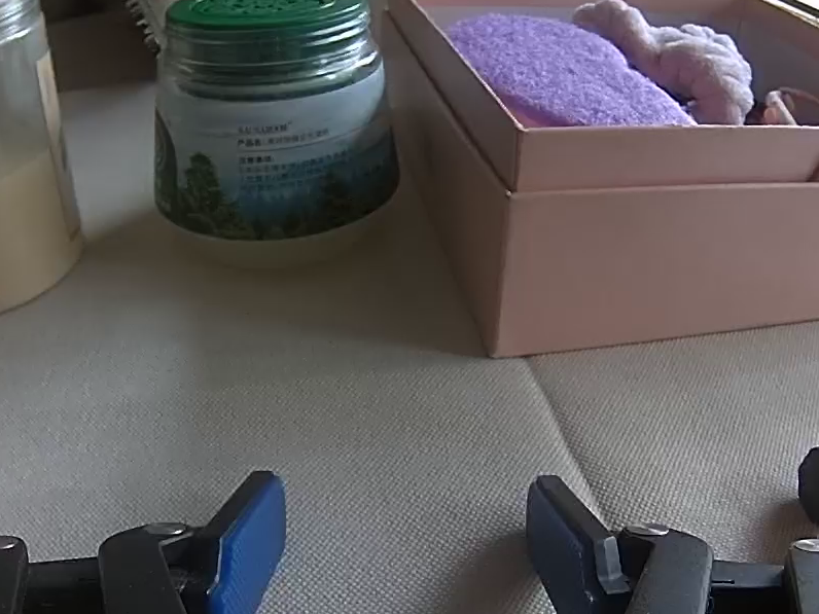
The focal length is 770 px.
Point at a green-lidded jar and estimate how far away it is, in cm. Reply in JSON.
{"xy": [272, 128], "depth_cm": 21.8}
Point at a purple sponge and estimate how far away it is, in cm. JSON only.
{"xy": [556, 71], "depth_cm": 23.7}
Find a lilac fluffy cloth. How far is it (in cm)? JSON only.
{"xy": [684, 56], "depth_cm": 27.8}
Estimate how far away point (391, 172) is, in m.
0.250
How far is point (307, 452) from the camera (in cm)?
18.4
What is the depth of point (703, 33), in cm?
30.0
